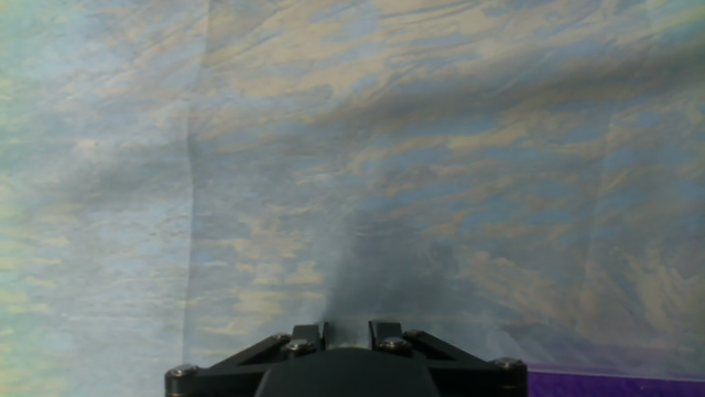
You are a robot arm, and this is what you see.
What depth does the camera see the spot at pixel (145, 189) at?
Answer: 9.8 in
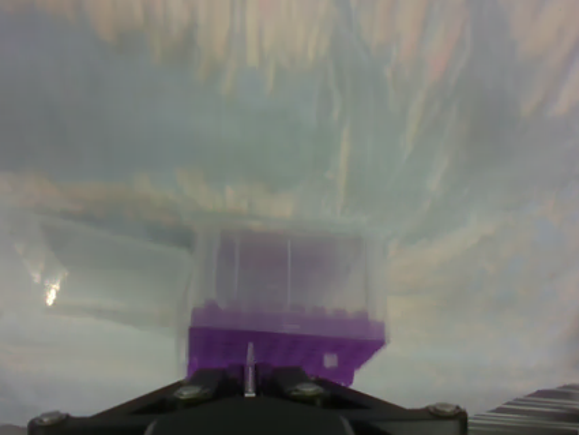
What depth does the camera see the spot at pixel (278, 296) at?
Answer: 9.5 in
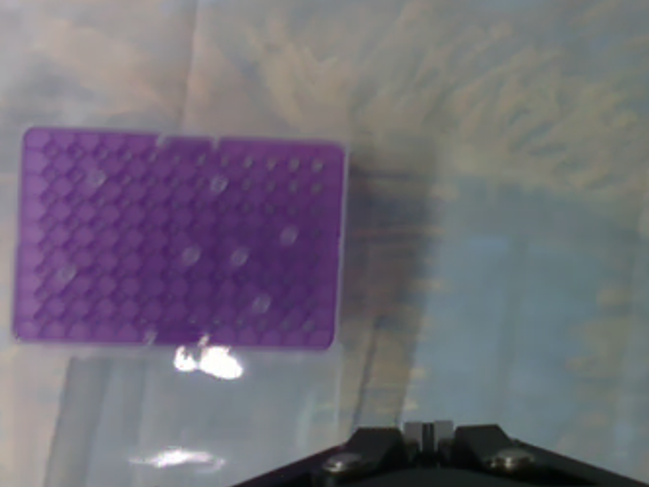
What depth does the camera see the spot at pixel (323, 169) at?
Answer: 13.5 in
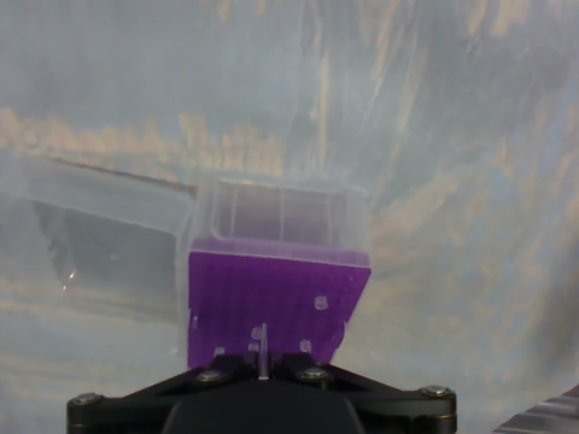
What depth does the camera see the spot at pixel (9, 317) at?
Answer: 14.1 in
